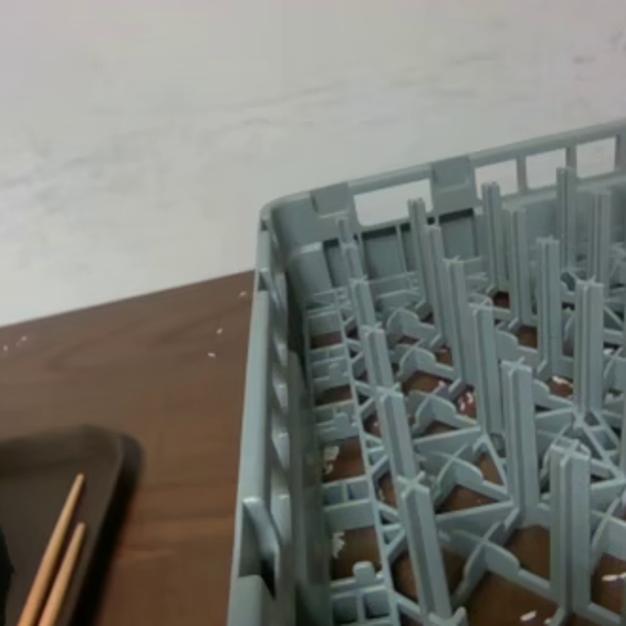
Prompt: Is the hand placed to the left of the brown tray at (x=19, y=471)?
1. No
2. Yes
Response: 1

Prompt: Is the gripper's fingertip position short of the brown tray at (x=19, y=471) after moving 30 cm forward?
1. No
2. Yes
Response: 1

